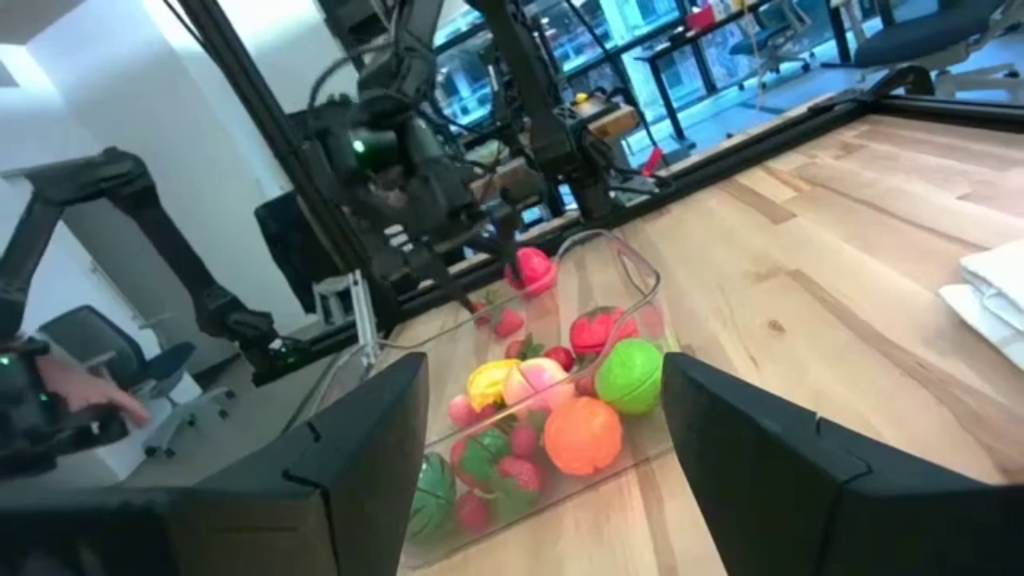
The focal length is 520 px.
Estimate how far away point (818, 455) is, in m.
0.064
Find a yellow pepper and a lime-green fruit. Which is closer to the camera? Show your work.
Yellow pepper: pixel (485, 383), depth ≈ 37.2 cm
Lime-green fruit: pixel (631, 368), depth ≈ 30.3 cm
Comparison: 30.3 < 37.2
Answer: lime-green fruit
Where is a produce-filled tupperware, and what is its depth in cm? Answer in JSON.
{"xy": [541, 426], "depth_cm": 30.8}
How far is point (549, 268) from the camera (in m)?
0.670
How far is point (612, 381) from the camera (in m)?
0.303
